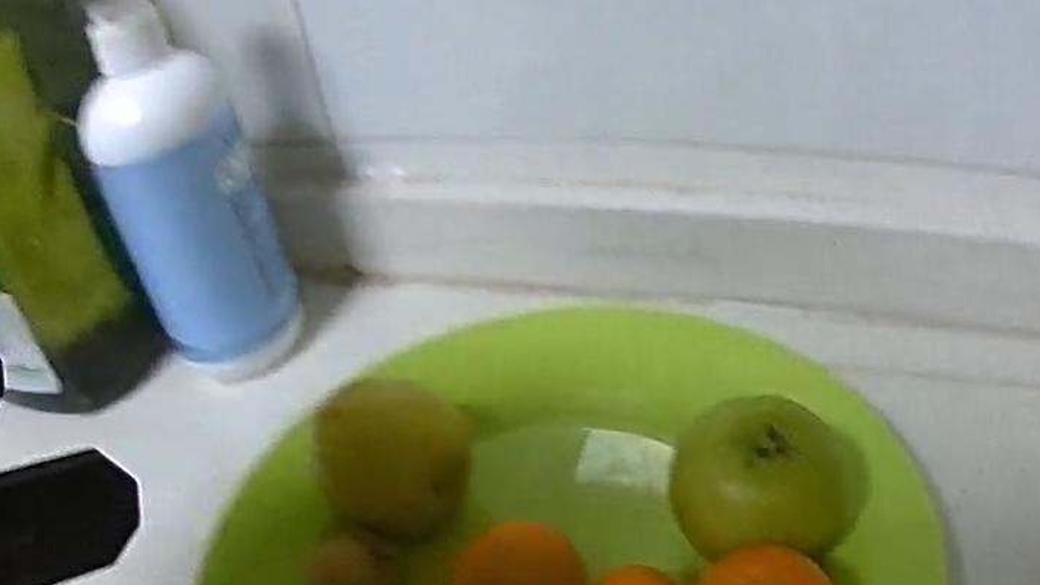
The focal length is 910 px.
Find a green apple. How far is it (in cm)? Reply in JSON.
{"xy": [756, 470], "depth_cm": 23.4}
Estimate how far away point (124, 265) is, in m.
0.337
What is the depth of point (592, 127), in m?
0.339
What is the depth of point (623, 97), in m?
0.328
